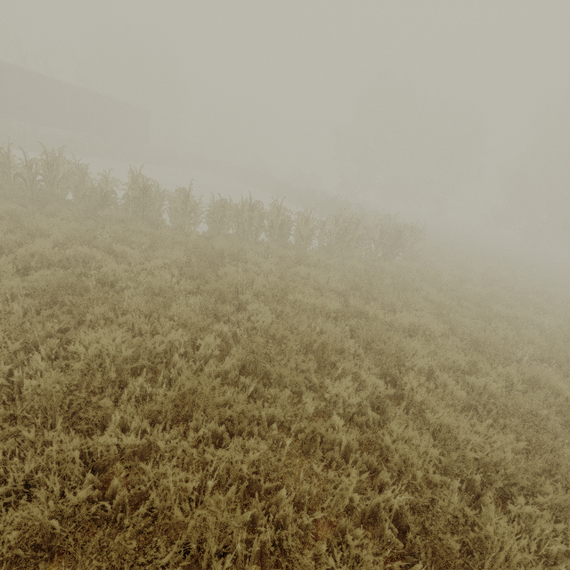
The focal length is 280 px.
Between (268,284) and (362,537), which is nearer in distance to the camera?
(362,537)

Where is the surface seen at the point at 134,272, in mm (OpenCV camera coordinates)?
(-3326, -266, 6316)

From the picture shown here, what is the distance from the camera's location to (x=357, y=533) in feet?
8.38

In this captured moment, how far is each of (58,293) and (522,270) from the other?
24.2 meters

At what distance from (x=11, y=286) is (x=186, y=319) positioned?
9.32 feet

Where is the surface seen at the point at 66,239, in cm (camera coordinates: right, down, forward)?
(-528, -111, 689)

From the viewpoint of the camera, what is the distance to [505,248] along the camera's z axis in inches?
1096

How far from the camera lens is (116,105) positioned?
96.3ft

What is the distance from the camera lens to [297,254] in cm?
964

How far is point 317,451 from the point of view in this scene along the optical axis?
3.26 metres

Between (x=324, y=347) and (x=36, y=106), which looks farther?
(x=36, y=106)

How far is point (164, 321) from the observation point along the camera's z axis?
4.80 m

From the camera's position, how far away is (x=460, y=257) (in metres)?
17.0

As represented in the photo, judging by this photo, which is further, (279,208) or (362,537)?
(279,208)

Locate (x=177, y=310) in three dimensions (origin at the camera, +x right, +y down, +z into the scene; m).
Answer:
(-1.96, 0.46, 5.20)

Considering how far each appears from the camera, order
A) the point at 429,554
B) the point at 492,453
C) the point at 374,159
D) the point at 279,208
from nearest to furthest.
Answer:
1. the point at 429,554
2. the point at 492,453
3. the point at 279,208
4. the point at 374,159

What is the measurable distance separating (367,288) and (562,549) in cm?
586

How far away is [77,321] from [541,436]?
6992 mm

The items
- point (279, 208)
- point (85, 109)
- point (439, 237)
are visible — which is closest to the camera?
point (279, 208)
